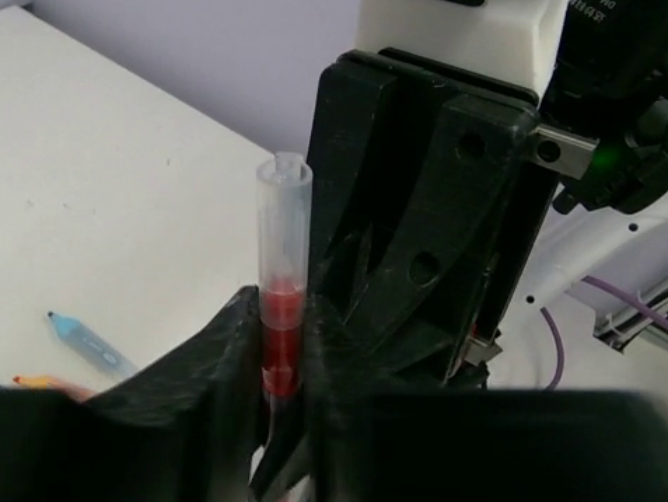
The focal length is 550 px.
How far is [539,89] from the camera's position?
151 millimetres

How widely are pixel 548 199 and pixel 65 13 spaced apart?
35.01 inches

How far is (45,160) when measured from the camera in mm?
624

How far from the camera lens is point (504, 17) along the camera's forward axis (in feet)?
0.469

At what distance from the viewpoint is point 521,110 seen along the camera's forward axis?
14.3 centimetres

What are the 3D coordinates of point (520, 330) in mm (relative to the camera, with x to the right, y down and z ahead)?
(242, 103, 731)

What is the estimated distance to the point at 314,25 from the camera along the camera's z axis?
69.7cm

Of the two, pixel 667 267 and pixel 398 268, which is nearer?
pixel 398 268

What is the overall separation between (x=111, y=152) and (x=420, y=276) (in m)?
0.615

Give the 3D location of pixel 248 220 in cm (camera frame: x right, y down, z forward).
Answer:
(-10.7, -3.8, 68.4)

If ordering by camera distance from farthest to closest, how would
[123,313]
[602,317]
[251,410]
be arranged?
[602,317] → [123,313] → [251,410]

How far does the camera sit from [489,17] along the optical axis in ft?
0.475

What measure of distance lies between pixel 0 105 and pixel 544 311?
0.753 m

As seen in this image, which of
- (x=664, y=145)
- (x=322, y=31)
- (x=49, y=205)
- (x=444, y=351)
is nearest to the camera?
(x=444, y=351)

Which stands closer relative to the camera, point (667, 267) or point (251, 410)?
point (251, 410)

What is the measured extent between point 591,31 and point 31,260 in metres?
0.530

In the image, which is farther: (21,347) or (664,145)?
(21,347)

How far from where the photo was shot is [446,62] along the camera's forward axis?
0.512ft

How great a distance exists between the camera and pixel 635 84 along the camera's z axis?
0.663 feet

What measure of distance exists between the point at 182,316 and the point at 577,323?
542 millimetres

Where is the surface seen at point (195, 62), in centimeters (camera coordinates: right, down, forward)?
(-20.4, -27.6, 79.1)

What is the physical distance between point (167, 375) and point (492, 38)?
0.390ft

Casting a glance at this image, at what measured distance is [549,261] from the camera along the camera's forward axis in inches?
18.80
